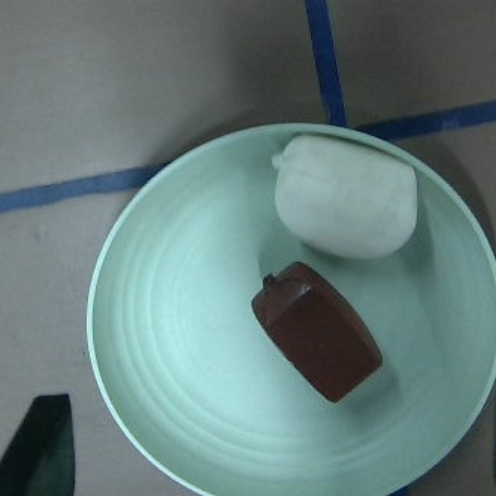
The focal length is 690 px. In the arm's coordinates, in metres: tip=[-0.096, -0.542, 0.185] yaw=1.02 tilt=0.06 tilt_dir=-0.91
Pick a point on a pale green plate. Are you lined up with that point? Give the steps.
Pale green plate: at (196, 383)
Spot straight below the gripper: (260, 217)
Error right in the image ~ -0.034 m
Error up in the image ~ -0.089 m
Image right, in the arm's axes = (cos(yaw), sin(yaw)) = (cos(1.02), sin(1.02)) = (0.523, 0.852)
Image up, in the arm's axes = (-sin(yaw), cos(yaw)) = (-0.852, 0.523)
Move = error right * image right + error up * image up = -0.034 * (0.523, 0.852) + (-0.089) * (-0.852, 0.523) = (0.058, -0.076) m
Target = tip + move = (-0.096, -0.542) + (0.058, -0.076) = (-0.038, -0.618) m
Distance to move = sqrt(0.058**2 + (-0.076)**2) = 0.096 m
Lined up (within 0.02 m)? 0.096 >= 0.02, so no
